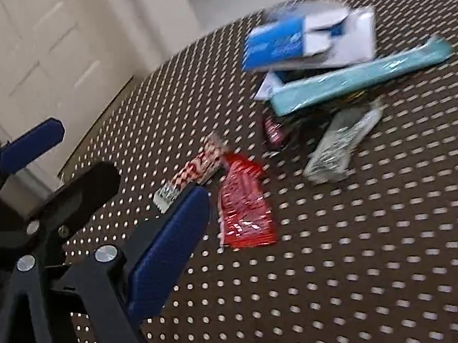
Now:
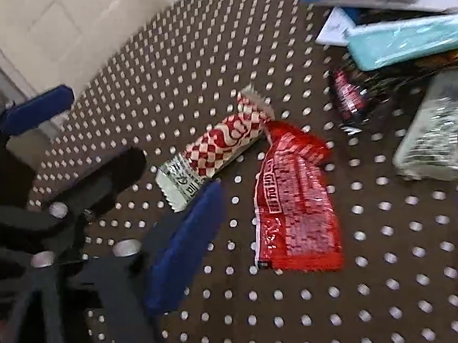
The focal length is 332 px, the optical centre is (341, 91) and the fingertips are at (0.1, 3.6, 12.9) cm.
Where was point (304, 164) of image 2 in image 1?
[247, 178]
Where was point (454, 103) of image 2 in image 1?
[347, 130]
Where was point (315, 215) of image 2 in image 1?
[256, 209]
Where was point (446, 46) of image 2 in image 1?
[339, 92]
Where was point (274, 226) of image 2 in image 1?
[232, 220]
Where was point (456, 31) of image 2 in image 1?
[347, 80]
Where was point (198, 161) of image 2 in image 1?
[181, 185]
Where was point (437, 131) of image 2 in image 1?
[331, 149]
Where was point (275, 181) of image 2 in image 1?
[230, 191]
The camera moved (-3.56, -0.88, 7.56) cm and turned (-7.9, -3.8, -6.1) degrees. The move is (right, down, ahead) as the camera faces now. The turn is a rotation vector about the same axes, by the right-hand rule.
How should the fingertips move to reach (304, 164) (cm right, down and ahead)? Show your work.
Match in image 1: (247, 178)
Lens distortion: too large to triangulate
Depth ≈ 14.2 cm
Right of the camera = (x - centre x) · depth / focal length = (304 - 341) · 14.2 / 332 = -1.6 cm
Down from the camera = (y - centre y) · depth / focal length = (164 - 91) · 14.2 / 332 = 3.1 cm
From the fingertips = (right, down, depth) - fingertips = (-1.6, 3.1, 14.2) - (0.1, 3.6, 12.9) = (-1.7, -0.5, 1.3) cm
Between the fingers? maybe
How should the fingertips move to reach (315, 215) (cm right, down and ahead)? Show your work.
Match in image 1: (256, 209)
Lens distortion: too large to triangulate
Depth ≈ 12.9 cm
Right of the camera ≈ -1.1 cm
Down from the camera ≈ 5.1 cm
From the fingertips = (right, down, depth) - fingertips = (-1.1, 5.1, 12.9) - (0.1, 3.6, 12.9) = (-1.2, 1.5, 0.0) cm
Between the fingers? maybe
